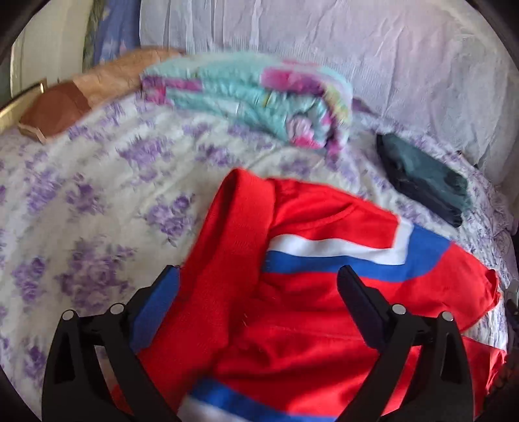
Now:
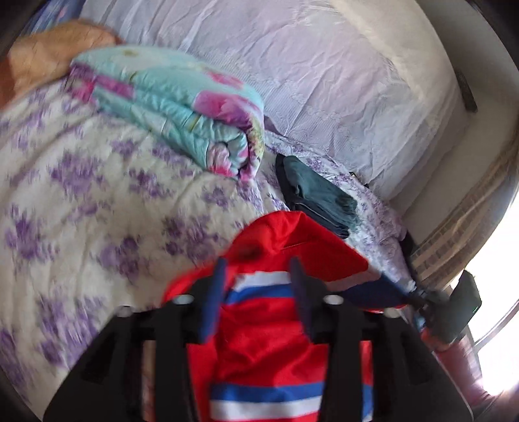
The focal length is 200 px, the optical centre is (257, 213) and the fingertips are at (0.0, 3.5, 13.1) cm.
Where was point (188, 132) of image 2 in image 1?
[263, 109]
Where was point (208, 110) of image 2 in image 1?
[277, 84]
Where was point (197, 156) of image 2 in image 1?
[275, 130]
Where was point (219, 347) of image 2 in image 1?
[232, 330]
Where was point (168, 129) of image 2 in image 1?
[243, 110]
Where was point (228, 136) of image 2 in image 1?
[304, 104]
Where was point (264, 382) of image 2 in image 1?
[280, 402]
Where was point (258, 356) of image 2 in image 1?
[287, 359]
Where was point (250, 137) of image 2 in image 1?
[327, 101]
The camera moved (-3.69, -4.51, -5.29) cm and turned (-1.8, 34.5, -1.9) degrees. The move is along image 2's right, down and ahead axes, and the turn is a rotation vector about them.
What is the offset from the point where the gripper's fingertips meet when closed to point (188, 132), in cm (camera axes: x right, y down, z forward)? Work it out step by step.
Match in image 1: (263, 109)
Lens distortion: too large to triangulate
Estimated depth ≈ 29.1 cm
Right of the camera ≈ -11.1 cm
Down from the camera ≈ -13.1 cm
Offset = (right, down, depth) − fingertips = (-11.1, -13.1, 29.1) − (0.0, 3.5, 13.1) = (-11.1, -16.6, 16.0) cm
Would closing now pinch that exact spot? no
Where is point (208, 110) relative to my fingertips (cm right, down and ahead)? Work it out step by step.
Match in image 1: (277, 84)
Lens distortion: too large to triangulate
Estimated depth ≈ 27.9 cm
Right of the camera ≈ -7.7 cm
Down from the camera ≈ -16.2 cm
Offset = (right, down, depth) − fingertips = (-7.7, -16.2, 27.9) − (0.0, 3.5, 13.1) = (-7.7, -19.7, 14.8) cm
Would closing now pinch that exact spot? no
